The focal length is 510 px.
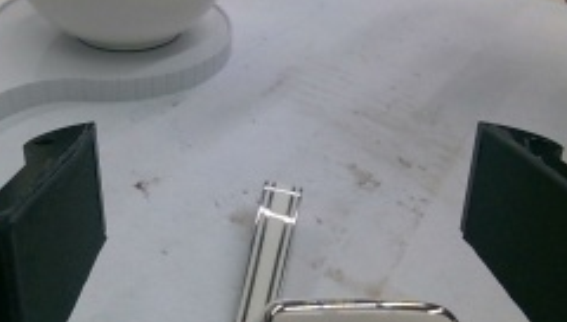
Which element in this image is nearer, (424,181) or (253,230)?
(253,230)

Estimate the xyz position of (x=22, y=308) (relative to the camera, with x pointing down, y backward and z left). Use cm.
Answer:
(2.0, -6.6, 3.5)

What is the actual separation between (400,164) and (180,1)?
0.156 m

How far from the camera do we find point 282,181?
0.264 m

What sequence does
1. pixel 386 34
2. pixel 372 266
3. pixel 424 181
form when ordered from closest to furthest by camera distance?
pixel 372 266
pixel 424 181
pixel 386 34

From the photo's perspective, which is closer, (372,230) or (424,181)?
(372,230)

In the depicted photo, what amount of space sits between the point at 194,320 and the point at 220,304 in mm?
12

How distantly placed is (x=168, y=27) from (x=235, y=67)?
6.1 centimetres

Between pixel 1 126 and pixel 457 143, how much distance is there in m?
0.261

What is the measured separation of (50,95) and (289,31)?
195 millimetres

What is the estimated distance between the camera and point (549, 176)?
3.37 inches

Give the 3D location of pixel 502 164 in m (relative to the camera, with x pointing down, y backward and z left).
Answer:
(0.001, -0.097, -0.040)

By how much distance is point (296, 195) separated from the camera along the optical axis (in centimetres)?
22.6

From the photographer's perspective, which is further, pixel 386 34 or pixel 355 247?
pixel 386 34

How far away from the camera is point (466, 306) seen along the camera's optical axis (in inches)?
8.65

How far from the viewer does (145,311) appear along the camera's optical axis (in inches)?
7.55

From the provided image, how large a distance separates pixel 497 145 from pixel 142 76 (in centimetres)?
23.9

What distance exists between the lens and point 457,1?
51.2cm

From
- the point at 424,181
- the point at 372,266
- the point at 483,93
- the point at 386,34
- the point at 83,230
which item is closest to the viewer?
the point at 83,230

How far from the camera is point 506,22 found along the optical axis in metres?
0.487

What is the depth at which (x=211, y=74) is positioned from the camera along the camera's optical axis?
33.4 cm

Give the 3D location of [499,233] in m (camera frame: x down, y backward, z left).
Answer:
(0.013, -0.098, -0.040)

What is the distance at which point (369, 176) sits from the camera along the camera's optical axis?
0.277 metres
